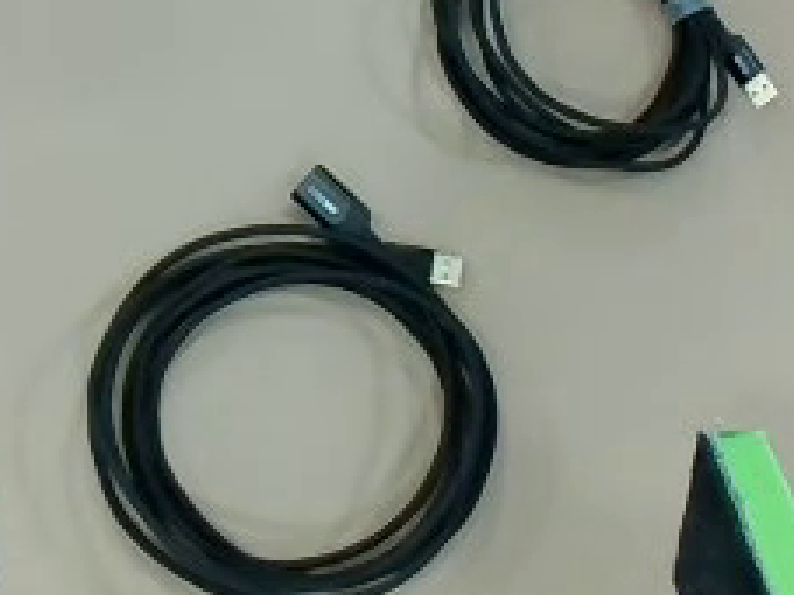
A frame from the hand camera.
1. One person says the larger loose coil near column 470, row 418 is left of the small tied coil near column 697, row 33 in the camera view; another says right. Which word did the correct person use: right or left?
left
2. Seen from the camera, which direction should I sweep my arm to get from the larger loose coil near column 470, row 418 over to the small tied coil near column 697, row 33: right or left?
right
